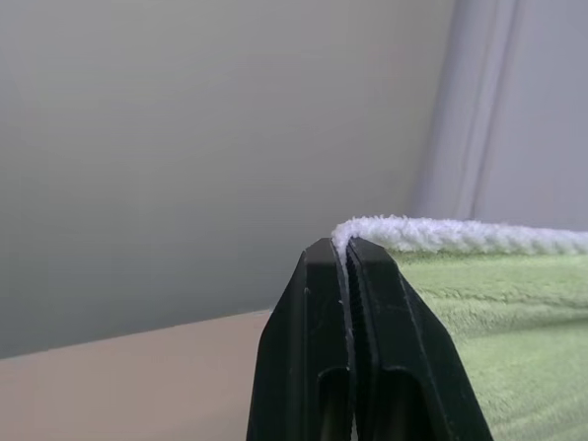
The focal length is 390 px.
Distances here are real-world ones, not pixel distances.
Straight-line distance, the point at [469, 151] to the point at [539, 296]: 1.020 meters.
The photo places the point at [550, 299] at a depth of 0.110 meters.
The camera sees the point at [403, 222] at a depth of 0.096 meters.
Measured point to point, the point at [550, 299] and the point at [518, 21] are 1.062 meters apart.
